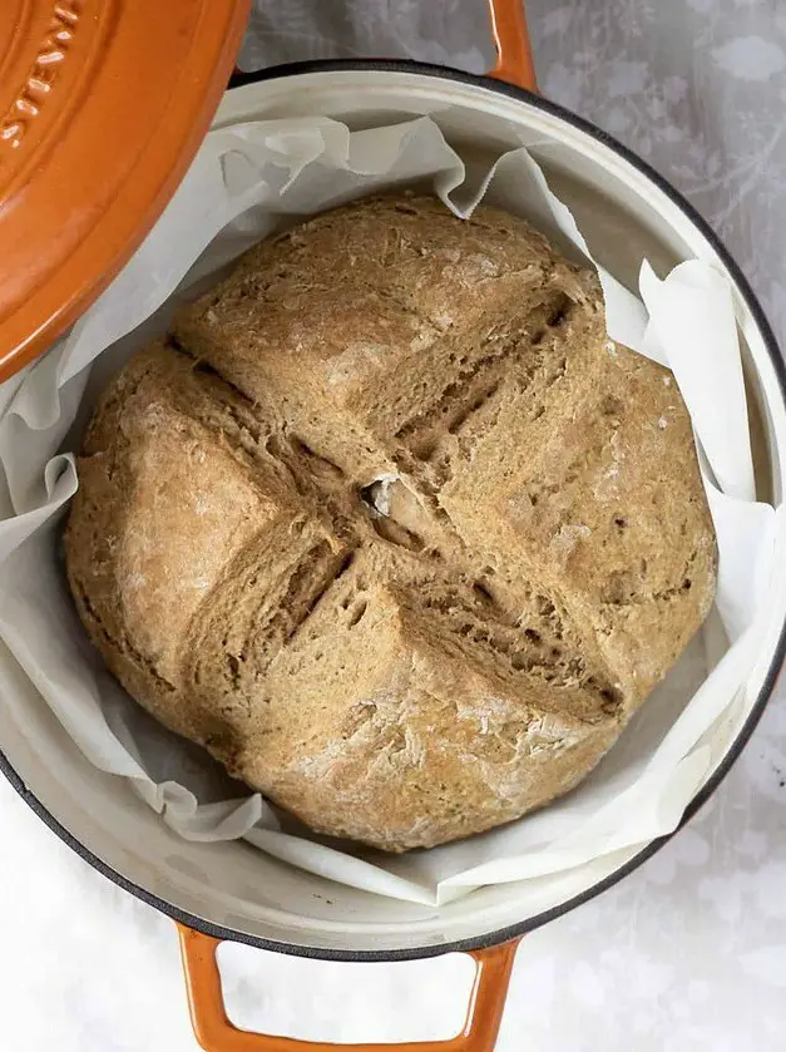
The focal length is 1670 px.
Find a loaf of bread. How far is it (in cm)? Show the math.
Pixel: (396, 522)
Opposite edges: (186, 311), (607, 747)
Span in pixels = √((607 - 186)² + (747 - 311)²) = 606 px
Actual span ≈ 18.5 cm
Distance from the camera = focal length × actual span / span in pixels = 1670 × 18.5 / 606 = 51.0 cm
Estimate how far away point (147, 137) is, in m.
0.403
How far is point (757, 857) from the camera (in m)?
0.557
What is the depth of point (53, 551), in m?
0.540
